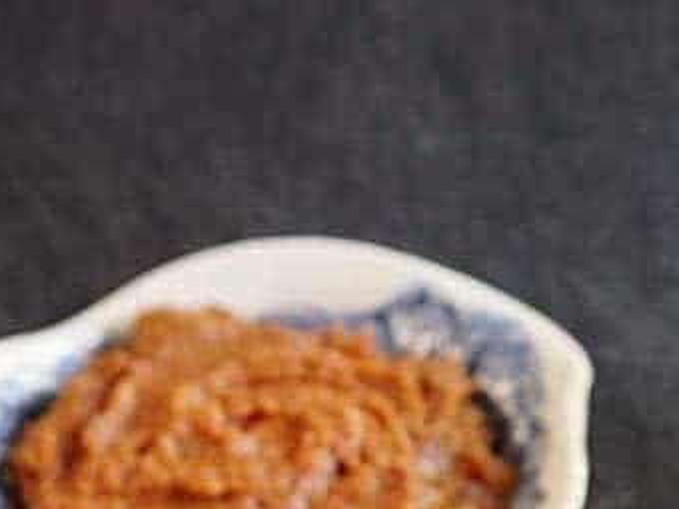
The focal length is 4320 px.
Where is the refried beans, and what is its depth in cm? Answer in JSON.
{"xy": [254, 478], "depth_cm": 101.4}
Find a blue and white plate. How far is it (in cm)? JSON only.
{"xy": [272, 292], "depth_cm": 107.4}
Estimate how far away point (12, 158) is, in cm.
114.5
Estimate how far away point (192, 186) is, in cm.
114.0
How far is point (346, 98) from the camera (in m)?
1.179
